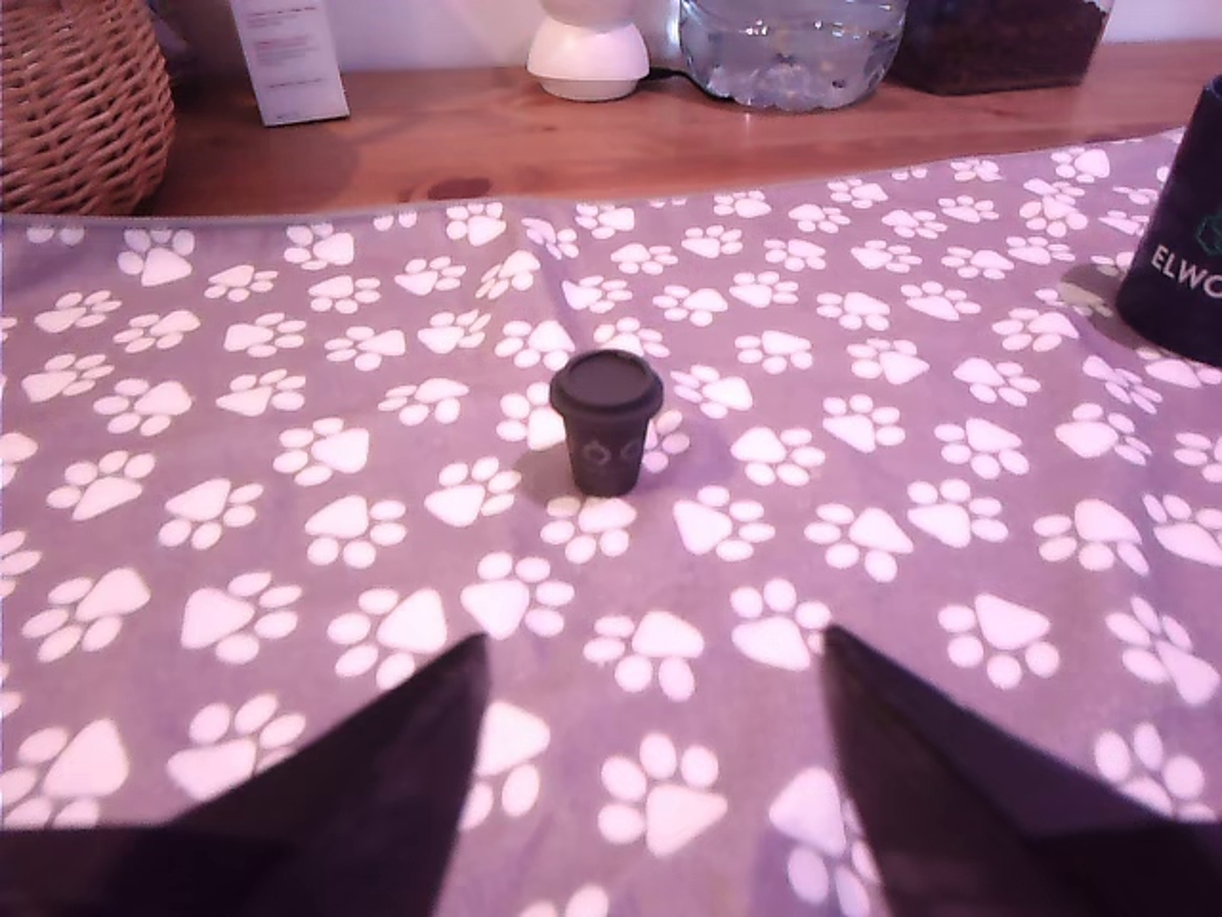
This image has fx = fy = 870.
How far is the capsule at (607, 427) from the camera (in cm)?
28.4
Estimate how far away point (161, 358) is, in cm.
34.2
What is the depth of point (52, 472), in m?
0.291
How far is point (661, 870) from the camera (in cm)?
19.5
